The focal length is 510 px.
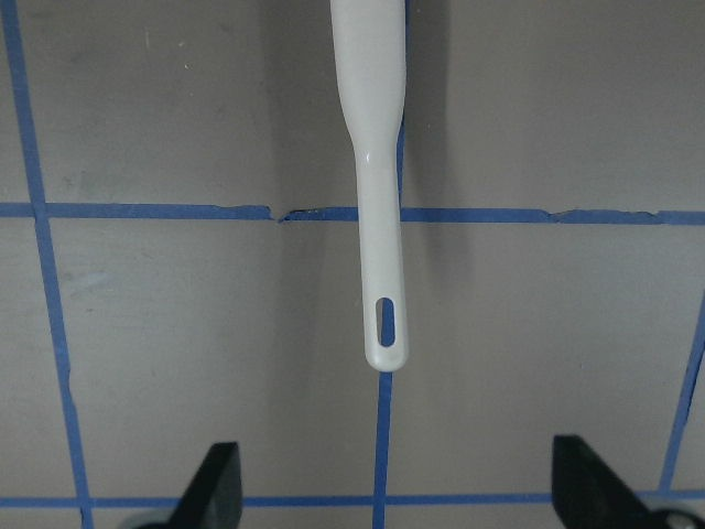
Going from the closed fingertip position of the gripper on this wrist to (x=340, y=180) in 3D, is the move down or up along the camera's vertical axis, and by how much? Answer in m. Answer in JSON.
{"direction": "up", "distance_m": 0.116}

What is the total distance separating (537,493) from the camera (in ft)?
1.39

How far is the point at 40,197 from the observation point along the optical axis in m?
0.34

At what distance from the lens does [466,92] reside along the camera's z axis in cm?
32.9

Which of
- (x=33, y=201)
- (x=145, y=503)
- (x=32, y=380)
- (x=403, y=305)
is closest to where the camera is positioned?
(x=403, y=305)

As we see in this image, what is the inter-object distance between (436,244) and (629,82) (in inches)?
6.39

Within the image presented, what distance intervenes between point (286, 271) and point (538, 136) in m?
0.19

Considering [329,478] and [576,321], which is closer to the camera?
[576,321]

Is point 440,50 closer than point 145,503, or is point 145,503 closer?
point 440,50

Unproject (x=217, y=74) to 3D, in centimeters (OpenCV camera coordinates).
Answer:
(-8.6, -12.1, 32.2)

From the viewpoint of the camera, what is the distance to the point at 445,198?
34.9 cm

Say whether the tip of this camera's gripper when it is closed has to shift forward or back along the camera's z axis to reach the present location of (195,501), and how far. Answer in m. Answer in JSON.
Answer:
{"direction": "back", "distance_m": 0.047}

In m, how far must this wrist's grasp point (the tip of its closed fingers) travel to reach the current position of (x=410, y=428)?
0.25

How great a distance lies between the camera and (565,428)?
0.41m

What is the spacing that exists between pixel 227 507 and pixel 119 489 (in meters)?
0.34

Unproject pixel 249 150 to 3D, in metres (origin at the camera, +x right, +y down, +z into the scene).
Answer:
(-0.069, -0.076, 0.336)

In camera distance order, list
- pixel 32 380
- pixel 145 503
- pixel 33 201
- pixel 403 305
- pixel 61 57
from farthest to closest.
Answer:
pixel 145 503 > pixel 32 380 > pixel 33 201 > pixel 61 57 > pixel 403 305

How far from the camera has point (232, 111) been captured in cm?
32.9

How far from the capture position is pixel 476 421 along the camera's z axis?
0.40 m

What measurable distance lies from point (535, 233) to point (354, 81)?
17.0 centimetres

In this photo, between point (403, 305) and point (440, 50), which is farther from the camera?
point (440, 50)

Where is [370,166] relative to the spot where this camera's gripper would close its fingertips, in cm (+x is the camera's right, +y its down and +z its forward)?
(-0.3, -11.3, 12.3)

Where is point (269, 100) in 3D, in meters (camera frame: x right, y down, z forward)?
(-0.054, -0.106, 0.328)

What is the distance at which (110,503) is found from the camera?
411 millimetres

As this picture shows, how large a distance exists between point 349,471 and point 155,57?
0.33 metres

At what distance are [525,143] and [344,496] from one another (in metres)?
0.31

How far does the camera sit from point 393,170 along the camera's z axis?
28.5 centimetres
